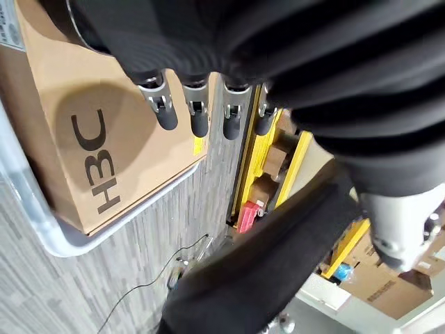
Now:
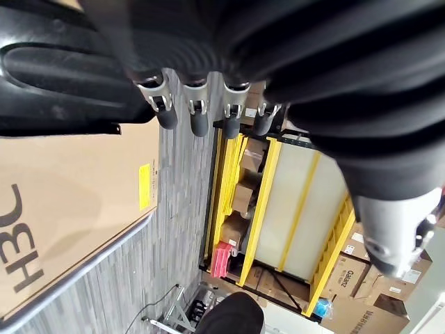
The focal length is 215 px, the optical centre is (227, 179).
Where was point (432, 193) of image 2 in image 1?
on the gripper
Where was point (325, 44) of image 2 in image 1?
on the gripper
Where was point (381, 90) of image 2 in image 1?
on the gripper
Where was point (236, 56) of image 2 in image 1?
on the gripper
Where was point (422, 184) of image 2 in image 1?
on the gripper
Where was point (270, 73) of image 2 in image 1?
on the gripper
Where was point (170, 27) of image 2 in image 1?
on the gripper
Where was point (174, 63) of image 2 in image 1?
on the gripper
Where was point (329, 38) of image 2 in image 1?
on the gripper
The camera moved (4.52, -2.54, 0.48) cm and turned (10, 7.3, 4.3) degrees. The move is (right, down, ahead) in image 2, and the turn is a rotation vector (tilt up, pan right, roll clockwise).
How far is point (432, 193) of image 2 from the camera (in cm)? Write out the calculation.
In image 1: it moves with the camera, so can't triangulate
Estimated depth ≈ 7.1 cm
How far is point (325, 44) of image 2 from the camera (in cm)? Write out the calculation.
In image 1: it moves with the camera, so can't triangulate
Estimated depth ≈ 5.0 cm
